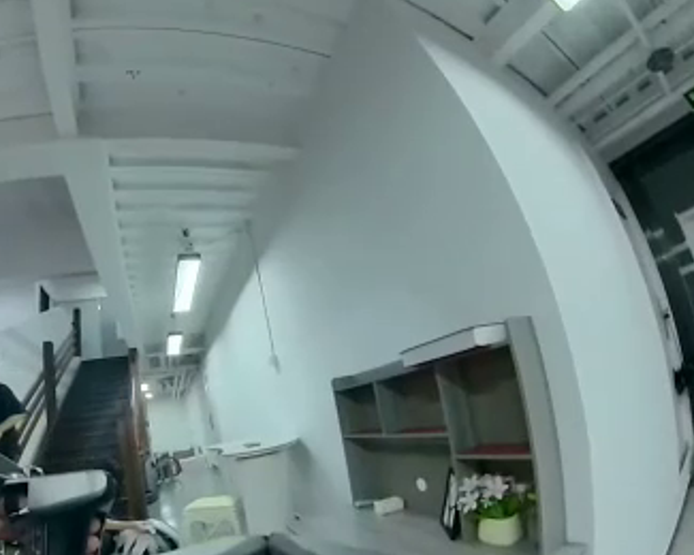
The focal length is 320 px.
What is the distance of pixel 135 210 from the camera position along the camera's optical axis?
205.2cm

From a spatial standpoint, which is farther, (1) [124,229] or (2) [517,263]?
(1) [124,229]

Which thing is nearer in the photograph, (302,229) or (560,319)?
(560,319)

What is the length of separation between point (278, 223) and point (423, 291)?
4.248 feet

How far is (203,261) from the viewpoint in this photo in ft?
9.664

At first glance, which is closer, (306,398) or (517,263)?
(517,263)

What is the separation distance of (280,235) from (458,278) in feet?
4.505

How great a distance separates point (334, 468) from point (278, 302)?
1.139m

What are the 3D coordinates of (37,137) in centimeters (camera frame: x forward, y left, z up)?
(111.4, 138.4, 78.4)

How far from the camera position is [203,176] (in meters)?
2.054

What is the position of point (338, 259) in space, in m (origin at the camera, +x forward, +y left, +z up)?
(1.571, 0.039, 0.087)

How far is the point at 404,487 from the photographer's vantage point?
1087 mm

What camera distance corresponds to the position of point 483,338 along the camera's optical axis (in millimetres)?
759

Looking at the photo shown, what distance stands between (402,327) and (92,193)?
1.788 metres

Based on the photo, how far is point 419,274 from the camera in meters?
1.155

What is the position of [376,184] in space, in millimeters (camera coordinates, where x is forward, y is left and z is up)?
(1343, -123, 371)

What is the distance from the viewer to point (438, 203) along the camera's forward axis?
3.586 ft

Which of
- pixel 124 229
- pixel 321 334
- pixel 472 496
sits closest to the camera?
pixel 472 496

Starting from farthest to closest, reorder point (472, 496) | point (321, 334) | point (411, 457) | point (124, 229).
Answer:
point (124, 229) > point (321, 334) > point (411, 457) > point (472, 496)

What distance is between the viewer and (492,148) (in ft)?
3.056

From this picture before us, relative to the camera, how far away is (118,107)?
137.6cm

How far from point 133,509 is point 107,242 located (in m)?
2.177

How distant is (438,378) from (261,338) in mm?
1831
